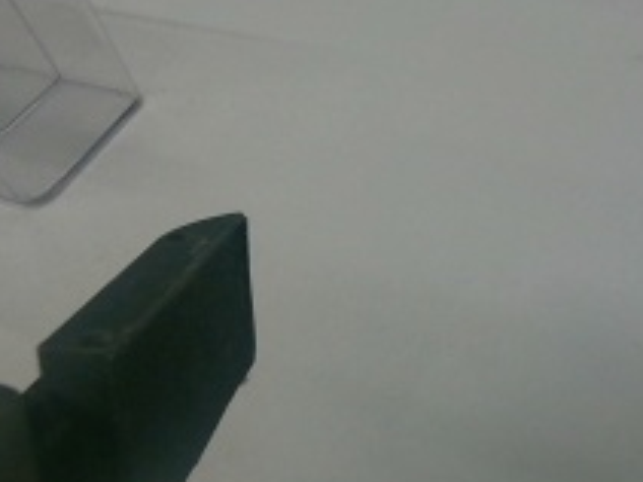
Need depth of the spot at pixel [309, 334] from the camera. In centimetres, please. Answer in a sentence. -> The depth of the spot at pixel [309, 334] is 18.4 centimetres.
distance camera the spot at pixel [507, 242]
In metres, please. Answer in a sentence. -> The camera is separated from the spot at pixel [507, 242] by 0.186 metres.
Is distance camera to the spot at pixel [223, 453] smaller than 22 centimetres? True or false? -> True.
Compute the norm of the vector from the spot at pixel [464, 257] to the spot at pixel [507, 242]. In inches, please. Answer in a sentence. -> In the real scene, the spot at pixel [464, 257] and the spot at pixel [507, 242] are separated by 0.5 inches, point to point.
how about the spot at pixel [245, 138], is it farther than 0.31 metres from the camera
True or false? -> False.
